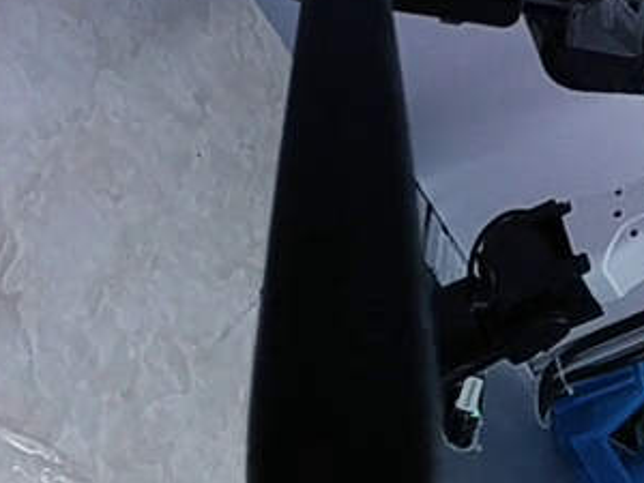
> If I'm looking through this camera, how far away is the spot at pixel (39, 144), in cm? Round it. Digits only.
32
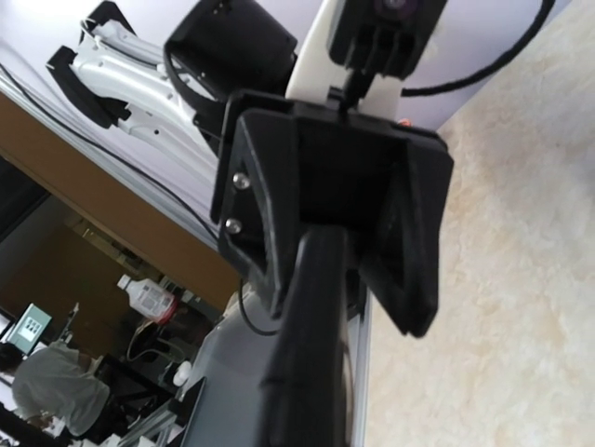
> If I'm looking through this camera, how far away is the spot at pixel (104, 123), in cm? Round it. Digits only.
49
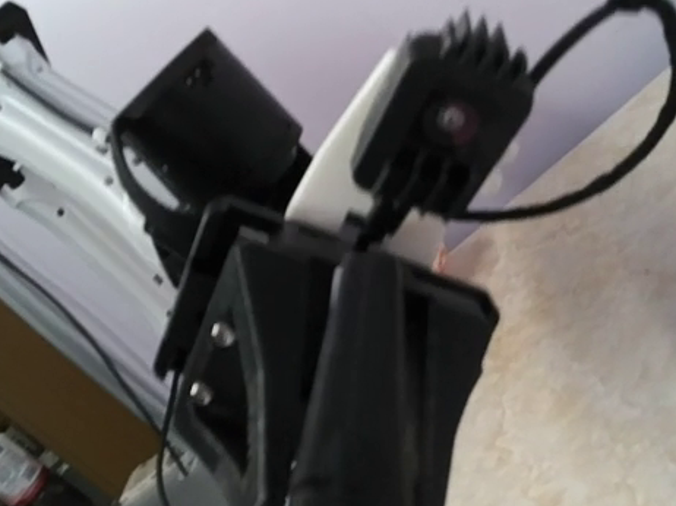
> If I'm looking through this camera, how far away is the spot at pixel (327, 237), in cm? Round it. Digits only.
23
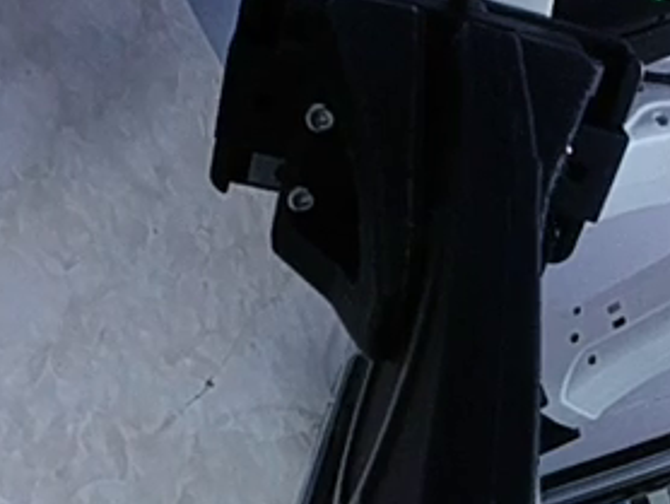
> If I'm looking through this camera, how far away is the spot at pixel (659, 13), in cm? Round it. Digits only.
27
